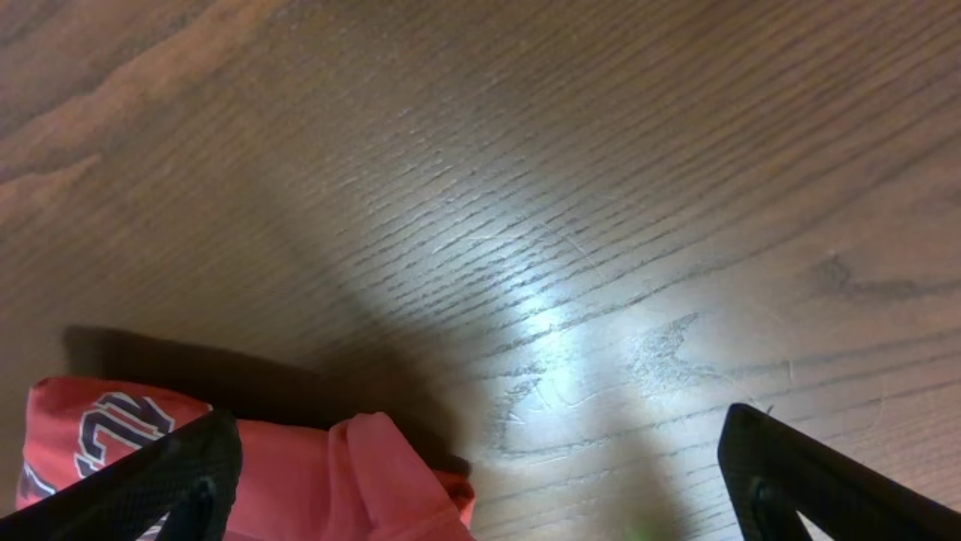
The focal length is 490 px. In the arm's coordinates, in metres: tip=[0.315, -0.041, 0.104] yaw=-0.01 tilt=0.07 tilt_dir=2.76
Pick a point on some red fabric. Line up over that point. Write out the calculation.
Red fabric: pixel (338, 486)
Where the gripper would land: (495, 241)
Gap right in the image: about -0.067 m
Gap up in the image: about -0.106 m
Image right, in the arm's axes = (cos(yaw), sin(yaw)) = (cos(-0.01), sin(-0.01)) = (1.000, -0.010)
Image up, in the arm's axes = (-sin(yaw), cos(yaw)) = (0.010, 1.000)
Move = gap right * image right + gap up * image up = -0.067 * (1.000, -0.010) + (-0.106) * (0.010, 1.000) = (-0.068, -0.105) m
Target = tip + move = (0.315, -0.041) + (-0.068, -0.105) = (0.247, -0.146) m
Length of the move = sqrt((-0.068)^2 + (-0.105)^2) = 0.125 m
Lined up already (within 0.02 m)? 0.125 >= 0.02, so no
